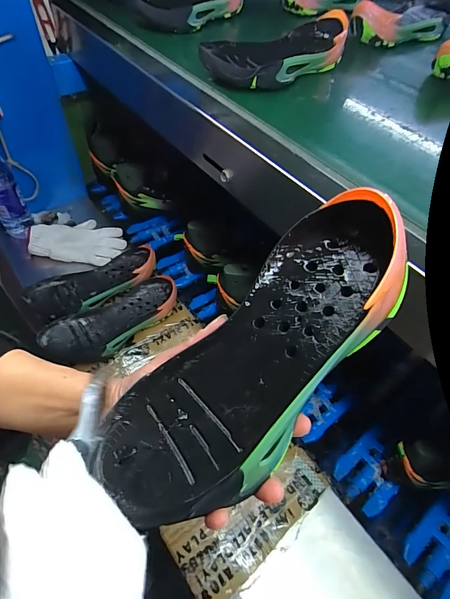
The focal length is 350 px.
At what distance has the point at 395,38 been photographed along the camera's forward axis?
2.024 feet

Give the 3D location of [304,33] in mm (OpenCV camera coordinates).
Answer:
(127, -424, 554)

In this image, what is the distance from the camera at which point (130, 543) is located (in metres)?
0.173

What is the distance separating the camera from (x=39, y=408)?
0.900ft

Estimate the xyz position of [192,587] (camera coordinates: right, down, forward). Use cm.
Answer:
(-4.2, 37.7, 45.5)

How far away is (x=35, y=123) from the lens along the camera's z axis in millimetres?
774

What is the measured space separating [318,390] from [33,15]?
0.851 m

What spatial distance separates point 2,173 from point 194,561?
78.1cm

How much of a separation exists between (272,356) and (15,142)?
87.7 centimetres

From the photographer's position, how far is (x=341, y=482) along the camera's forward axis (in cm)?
57.6

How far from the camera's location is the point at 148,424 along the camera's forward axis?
253 millimetres

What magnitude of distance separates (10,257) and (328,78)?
0.764m

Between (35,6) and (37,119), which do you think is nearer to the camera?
(35,6)

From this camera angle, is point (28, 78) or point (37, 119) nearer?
point (28, 78)

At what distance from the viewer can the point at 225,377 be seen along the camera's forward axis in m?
0.242

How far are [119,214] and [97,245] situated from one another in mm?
167

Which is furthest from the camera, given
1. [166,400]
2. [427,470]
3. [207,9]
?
[207,9]

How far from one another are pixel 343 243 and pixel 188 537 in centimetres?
46.5

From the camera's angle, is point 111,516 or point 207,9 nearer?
point 111,516

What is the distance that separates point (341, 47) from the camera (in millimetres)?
523

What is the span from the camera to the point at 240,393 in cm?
23.6

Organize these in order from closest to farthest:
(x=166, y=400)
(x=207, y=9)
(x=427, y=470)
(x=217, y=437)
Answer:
1. (x=217, y=437)
2. (x=166, y=400)
3. (x=427, y=470)
4. (x=207, y=9)

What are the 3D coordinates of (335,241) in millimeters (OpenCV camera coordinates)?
(77, -40, 241)
